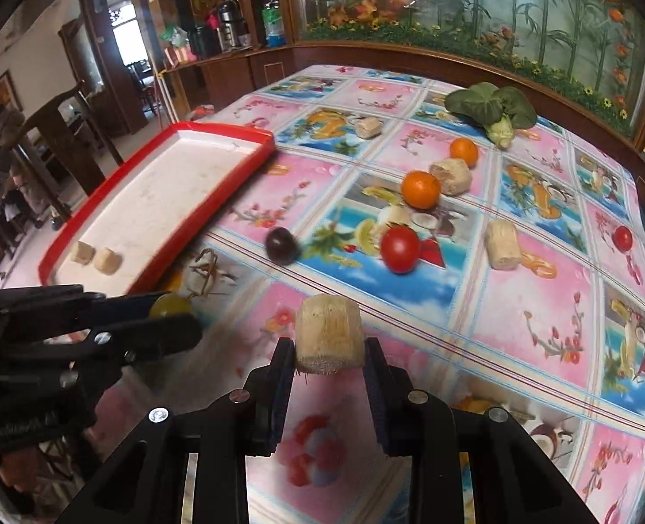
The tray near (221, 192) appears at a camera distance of 23.5 centimetres.
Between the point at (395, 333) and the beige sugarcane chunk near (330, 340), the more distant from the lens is the point at (395, 333).
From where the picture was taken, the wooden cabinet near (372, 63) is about 99.3 centimetres away.
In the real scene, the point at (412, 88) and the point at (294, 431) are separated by 52.5 centimetres, point to point.
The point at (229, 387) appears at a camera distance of 15.2 centimetres.
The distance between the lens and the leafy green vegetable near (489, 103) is 27.4 centimetres.
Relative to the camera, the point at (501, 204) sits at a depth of 22.8 centimetres.
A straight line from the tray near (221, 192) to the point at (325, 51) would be 125.2 centimetres long.
